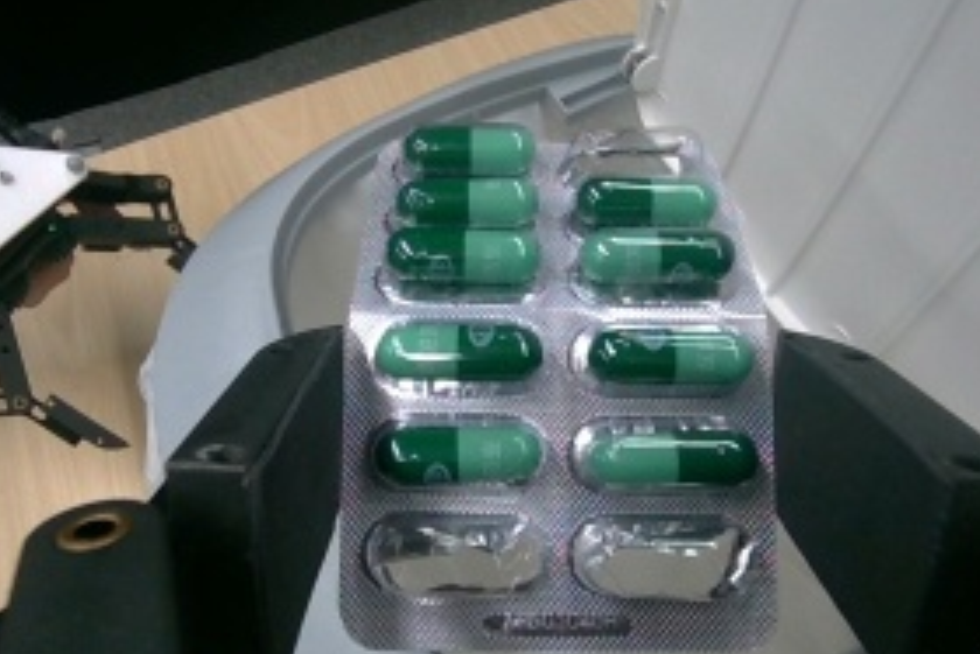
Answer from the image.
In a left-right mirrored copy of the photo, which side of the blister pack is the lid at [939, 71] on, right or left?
left
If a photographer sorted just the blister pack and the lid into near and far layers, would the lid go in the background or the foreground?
the background
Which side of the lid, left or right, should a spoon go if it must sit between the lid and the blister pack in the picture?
left
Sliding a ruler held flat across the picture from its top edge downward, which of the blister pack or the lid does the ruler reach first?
the lid
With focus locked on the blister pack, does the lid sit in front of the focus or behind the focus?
behind the focus
